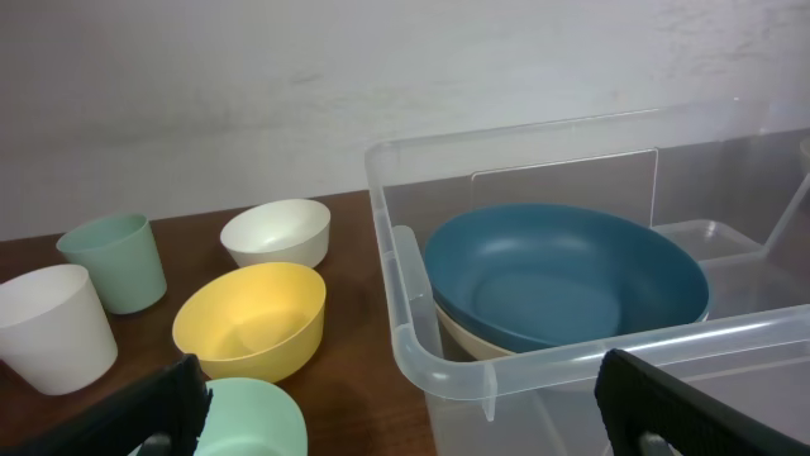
- Compute the distance between the fingertips and the blue bowl at (552, 274).
(A) 600 millimeters
(B) 300 millimeters
- B
- How much lateral travel brings the tool tip in line with the yellow bowl at (248, 322)?
(A) right 144 millimeters
(B) left 144 millimeters
- B
- Closer to the TCP: the white bowl at (276, 232) or the container at (57, 342)?
(A) the container
(B) the white bowl
- A
- How far to go forward till I'm level with the yellow bowl at (248, 322)?
(A) 386 millimeters
(B) 659 millimeters
(C) 226 millimeters
(D) 1124 millimeters
- C
